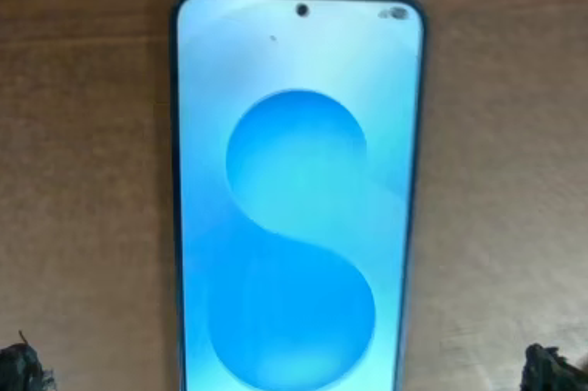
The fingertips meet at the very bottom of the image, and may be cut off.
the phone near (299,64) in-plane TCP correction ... Right: 0.1 in; up: 1.7 in
